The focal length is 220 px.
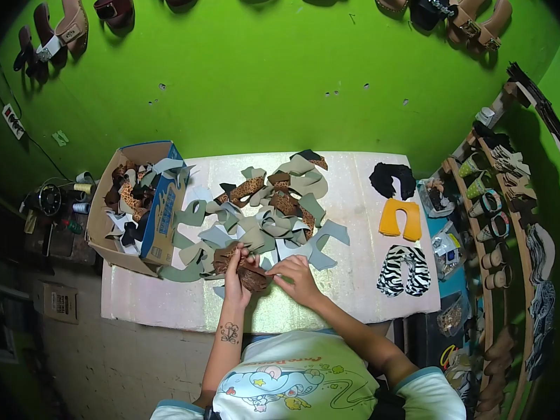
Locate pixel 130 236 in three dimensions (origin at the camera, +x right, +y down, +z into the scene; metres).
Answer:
(-0.453, 0.079, 0.536)

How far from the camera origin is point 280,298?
56.9 cm

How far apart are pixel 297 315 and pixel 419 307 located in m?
0.39

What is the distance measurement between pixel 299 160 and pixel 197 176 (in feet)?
1.19

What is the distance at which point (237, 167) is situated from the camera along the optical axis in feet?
2.39

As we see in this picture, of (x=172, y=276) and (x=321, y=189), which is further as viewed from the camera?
(x=321, y=189)

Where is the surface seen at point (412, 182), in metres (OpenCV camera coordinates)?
(0.469, -0.100, 0.656)

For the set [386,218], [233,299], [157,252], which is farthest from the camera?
[386,218]

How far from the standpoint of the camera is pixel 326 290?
0.58 meters

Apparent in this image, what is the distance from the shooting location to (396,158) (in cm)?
73.0

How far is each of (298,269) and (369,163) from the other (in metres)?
0.52

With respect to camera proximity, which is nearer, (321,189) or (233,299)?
(233,299)

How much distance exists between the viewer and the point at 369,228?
2.114ft

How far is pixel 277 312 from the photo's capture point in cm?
55.3

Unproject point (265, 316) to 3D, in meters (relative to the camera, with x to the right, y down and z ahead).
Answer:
(-0.042, 0.293, 0.545)

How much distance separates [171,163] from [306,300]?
0.50 meters

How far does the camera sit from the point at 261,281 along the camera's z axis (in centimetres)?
42.7

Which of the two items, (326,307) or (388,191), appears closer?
(326,307)

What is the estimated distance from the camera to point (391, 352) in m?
0.31

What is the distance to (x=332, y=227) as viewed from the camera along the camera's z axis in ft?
2.11

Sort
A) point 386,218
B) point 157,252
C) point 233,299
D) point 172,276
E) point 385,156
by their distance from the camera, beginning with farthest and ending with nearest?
point 385,156, point 386,218, point 172,276, point 157,252, point 233,299

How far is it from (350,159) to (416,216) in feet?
1.02

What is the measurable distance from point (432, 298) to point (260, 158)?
0.76 metres
